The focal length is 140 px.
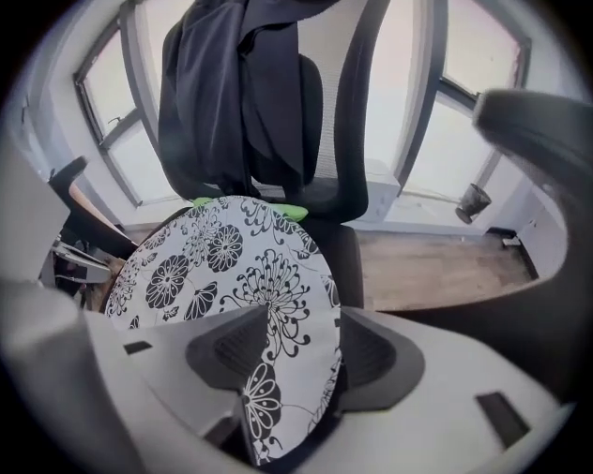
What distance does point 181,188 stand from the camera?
31.0cm

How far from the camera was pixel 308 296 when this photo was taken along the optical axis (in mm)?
146

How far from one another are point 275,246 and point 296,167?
111 mm

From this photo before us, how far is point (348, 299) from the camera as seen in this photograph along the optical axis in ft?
0.59

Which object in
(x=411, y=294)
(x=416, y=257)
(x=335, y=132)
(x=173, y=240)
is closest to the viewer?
(x=335, y=132)

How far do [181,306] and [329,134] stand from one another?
0.32 m

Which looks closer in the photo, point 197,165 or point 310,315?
point 310,315

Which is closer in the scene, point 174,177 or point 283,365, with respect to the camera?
point 283,365

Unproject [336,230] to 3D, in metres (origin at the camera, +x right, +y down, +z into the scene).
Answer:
(0.073, -0.011, 0.253)

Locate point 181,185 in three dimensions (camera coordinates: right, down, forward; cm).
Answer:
(-30.0, -13.3, 30.0)

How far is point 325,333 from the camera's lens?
122mm

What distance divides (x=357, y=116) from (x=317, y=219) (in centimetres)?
18.1

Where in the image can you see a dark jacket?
[241,83]

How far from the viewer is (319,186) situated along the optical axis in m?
0.22

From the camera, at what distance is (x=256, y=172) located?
0.23 meters

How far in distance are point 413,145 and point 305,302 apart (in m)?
0.99

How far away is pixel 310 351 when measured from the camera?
11.5cm

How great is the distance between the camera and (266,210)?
0.21 m
